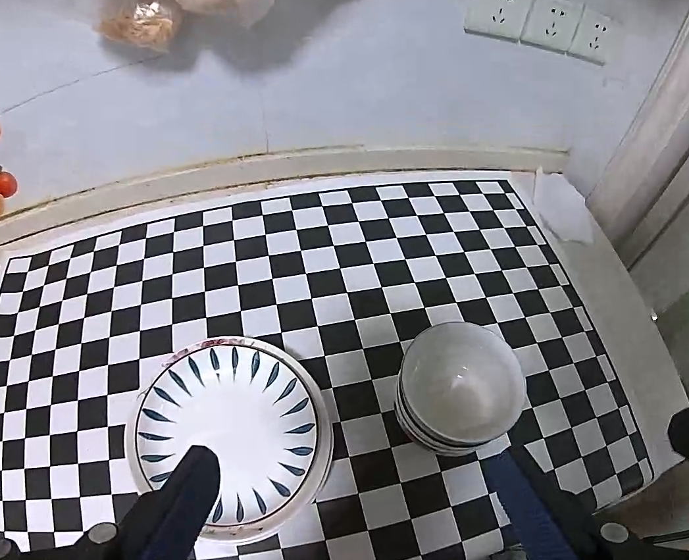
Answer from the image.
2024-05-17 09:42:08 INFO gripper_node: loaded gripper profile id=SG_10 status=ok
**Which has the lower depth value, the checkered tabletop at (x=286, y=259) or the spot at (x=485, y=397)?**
The spot at (x=485, y=397)

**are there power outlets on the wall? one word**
Yes

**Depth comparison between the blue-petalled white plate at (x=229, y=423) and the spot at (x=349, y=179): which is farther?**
The spot at (x=349, y=179)

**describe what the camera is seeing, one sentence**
A stack of bowls and a plate with a blue leaf pattern sit on a black-and-white checkered surface against a pale wall, with dark gripper fingers at the bottom of the frame.

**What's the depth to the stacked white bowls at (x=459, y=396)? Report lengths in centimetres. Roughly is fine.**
40 centimetres

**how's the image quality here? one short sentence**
The scene is evenly lit and clear enough to make out, though a bit soft in the details.

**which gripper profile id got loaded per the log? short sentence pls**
The loaded gripper profile id is SG_10.

